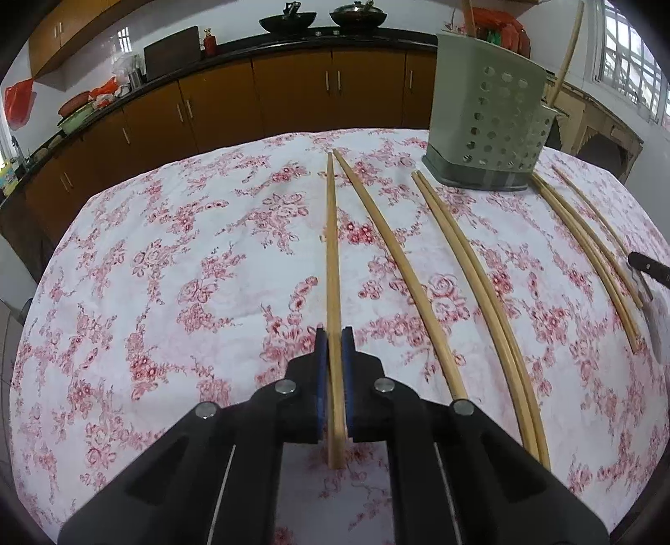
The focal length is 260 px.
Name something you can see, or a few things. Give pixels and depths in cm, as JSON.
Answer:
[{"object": "perforated utensil holder", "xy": [490, 122], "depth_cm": 16.1}, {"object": "floral tablecloth", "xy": [168, 252], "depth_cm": 17.7}, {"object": "single loose chopstick", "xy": [403, 268], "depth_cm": 15.6}]

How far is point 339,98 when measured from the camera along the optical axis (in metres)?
1.09

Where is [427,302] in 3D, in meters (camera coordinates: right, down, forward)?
(0.054, 0.016, 0.140)

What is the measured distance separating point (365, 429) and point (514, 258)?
17.2 cm

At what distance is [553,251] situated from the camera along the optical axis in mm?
166

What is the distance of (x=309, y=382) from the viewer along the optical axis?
0.261ft

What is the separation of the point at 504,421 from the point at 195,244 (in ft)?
0.77

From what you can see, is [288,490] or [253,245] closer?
[288,490]

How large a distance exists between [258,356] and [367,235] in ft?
0.35

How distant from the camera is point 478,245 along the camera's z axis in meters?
0.17

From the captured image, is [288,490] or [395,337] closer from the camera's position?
[288,490]

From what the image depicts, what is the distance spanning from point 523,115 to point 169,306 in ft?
1.06

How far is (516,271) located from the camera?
154mm

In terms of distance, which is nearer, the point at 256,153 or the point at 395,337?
the point at 395,337

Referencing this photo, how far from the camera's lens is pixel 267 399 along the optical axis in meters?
0.07

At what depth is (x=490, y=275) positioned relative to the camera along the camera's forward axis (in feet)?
0.50

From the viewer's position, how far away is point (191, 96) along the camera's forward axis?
0.90 meters

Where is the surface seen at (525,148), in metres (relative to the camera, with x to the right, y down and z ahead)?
(0.189, -0.123, 0.179)
